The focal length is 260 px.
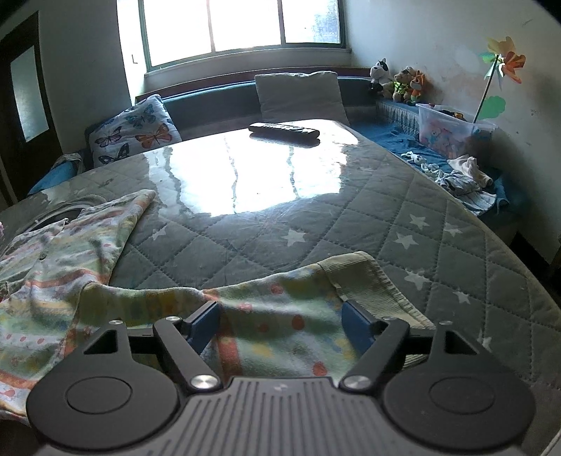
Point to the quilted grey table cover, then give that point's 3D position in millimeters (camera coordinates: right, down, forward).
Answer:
[316, 225], at (33, -18, 247)

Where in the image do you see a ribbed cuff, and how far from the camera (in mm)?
(364, 276), 180 mm

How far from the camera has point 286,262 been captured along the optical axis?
0.690 ft

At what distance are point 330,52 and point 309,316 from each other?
111.63 inches

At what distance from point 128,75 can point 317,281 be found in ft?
7.270

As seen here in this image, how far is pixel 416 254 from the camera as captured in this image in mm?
204

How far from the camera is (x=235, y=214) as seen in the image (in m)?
0.274

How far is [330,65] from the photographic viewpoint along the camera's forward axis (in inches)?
86.03

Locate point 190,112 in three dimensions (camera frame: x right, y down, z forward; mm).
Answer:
(-649, -935, 1609)

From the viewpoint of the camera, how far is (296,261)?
0.693ft

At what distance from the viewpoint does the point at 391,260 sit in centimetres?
20.1

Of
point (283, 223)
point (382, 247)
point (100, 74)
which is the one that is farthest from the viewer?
point (100, 74)

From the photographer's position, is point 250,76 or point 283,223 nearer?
point 283,223

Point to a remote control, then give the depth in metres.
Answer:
(284, 128), 0.479 metres

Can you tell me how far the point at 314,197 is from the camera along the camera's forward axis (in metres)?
0.288

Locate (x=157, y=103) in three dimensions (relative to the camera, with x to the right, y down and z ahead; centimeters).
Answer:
(-84.2, -94.8, 143.5)

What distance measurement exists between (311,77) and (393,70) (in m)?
0.735

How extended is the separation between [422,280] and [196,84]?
91.95 inches

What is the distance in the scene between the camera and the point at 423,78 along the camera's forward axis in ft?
4.291
